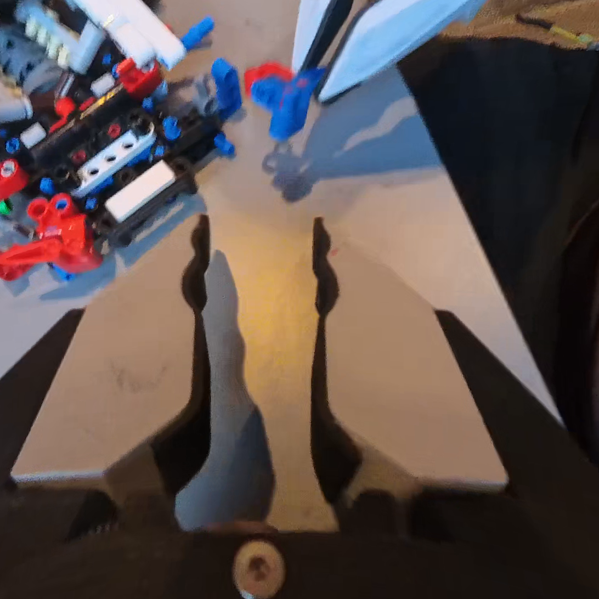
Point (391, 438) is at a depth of 7.2 centimeters.
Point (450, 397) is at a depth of 7.9 centimeters.
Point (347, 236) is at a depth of 16.9 centimeters.
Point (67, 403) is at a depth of 7.2 centimeters.
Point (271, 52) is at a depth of 19.2 centimeters.
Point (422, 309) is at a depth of 9.7 centimeters.
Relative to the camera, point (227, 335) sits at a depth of 16.0 centimeters.
